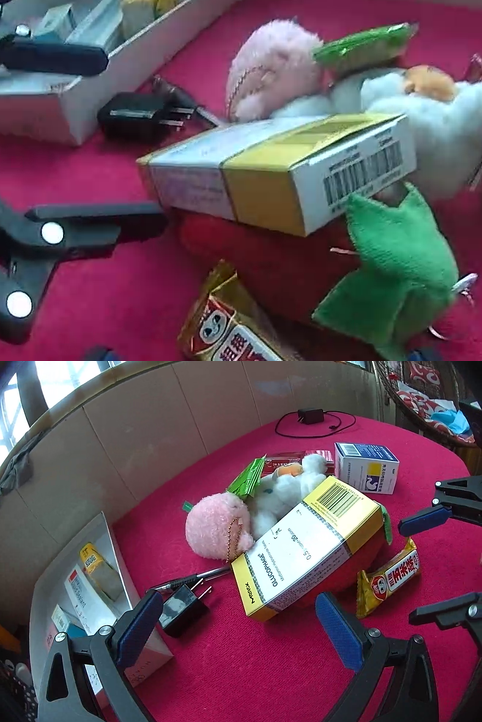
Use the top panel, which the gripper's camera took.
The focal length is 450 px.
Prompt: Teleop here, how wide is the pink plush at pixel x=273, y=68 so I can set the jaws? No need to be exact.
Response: 5 centimeters

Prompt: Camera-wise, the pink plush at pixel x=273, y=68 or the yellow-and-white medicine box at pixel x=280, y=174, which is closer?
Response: the yellow-and-white medicine box

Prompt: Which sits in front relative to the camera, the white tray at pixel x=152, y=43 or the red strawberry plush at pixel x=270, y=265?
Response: the red strawberry plush

